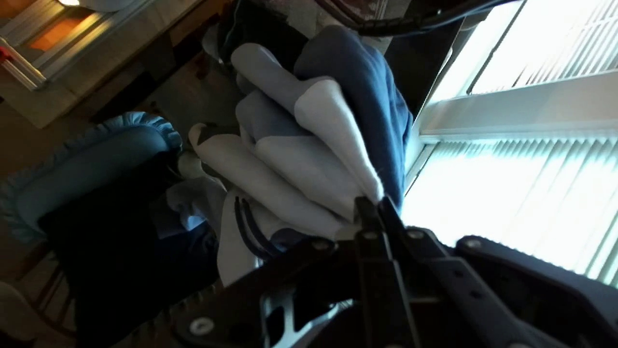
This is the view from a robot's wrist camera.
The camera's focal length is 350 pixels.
- depth reading for point (75, 323) (millimetres): 832
- point (7, 111) z-depth (millimetres): 1272
- lens-to-point (508, 63) distance (millimetres): 1137
